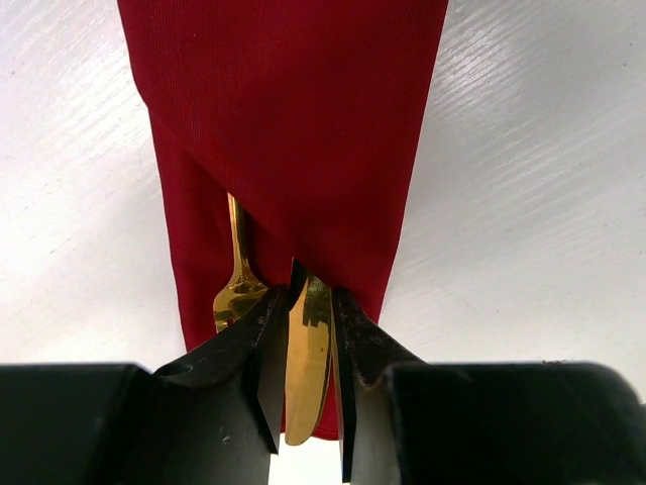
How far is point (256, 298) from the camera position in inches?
6.04

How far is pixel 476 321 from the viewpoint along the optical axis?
189 mm

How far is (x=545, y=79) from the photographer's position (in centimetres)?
12.6

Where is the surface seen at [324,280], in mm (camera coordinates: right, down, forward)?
(-1, 12, 149)

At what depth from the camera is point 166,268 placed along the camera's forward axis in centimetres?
16.4

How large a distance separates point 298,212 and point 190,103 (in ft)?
0.16

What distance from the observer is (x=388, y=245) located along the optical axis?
0.499 ft

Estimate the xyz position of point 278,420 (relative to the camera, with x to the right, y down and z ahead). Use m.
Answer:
(-0.013, 0.047, 0.107)

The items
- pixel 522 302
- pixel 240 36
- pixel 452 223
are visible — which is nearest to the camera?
pixel 240 36

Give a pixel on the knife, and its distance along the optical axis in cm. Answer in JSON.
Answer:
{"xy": [308, 373], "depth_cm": 16.4}

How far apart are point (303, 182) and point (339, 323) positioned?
0.174ft

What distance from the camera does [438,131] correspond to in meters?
0.14

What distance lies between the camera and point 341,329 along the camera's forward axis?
0.319 feet

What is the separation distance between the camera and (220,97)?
0.12m

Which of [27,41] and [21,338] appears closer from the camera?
[27,41]

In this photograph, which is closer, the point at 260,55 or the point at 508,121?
the point at 260,55

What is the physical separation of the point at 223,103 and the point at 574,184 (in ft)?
0.43

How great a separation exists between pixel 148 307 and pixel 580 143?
186mm
